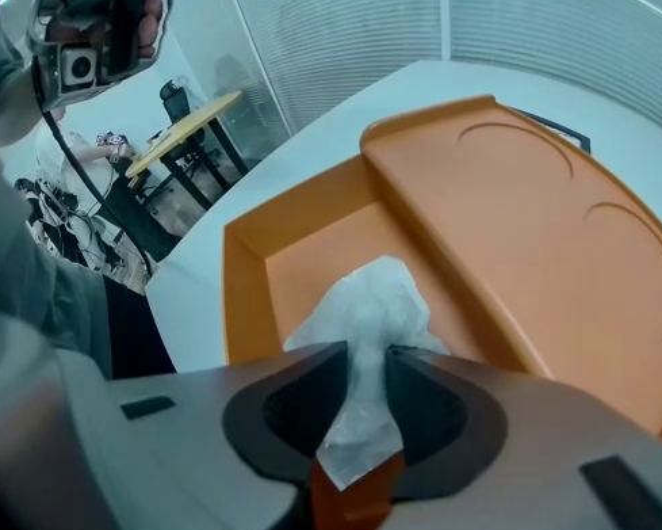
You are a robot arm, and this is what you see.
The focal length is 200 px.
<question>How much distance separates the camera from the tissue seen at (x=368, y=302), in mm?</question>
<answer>114</answer>
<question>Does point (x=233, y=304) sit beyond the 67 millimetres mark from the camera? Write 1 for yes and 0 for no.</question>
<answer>1</answer>
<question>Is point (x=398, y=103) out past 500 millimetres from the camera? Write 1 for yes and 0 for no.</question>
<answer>0</answer>
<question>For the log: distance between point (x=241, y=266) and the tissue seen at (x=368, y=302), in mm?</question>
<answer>105</answer>
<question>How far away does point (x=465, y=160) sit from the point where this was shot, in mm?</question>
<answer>104</answer>
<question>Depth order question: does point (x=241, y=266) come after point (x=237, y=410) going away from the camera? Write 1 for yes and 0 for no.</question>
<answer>1</answer>
